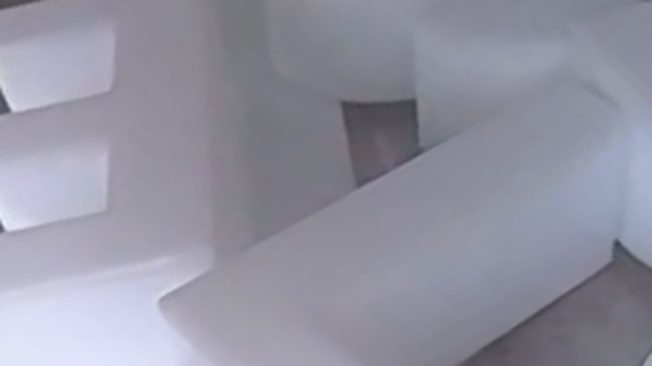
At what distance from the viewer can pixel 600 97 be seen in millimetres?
293

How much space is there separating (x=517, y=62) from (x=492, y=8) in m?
0.024

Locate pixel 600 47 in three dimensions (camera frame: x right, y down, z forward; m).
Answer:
(0.064, -0.031, 0.304)

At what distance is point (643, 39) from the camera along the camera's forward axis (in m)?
0.306

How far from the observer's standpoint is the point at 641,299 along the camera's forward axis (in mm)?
303

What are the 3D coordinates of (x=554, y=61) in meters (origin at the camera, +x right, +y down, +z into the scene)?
(0.054, -0.029, 0.309)

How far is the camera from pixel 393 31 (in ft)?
1.106

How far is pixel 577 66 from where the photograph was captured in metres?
0.304

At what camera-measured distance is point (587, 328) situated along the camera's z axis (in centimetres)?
30.1

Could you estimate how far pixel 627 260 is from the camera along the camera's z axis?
30.6 centimetres

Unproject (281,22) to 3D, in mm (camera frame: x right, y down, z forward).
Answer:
(-12, -45, 375)

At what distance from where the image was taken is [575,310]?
303 millimetres

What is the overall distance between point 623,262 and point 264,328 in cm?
10.4

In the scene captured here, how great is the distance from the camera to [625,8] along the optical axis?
31.8 cm

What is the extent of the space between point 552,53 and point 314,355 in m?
0.111

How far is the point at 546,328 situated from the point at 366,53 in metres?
0.094

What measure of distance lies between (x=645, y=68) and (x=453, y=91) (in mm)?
52
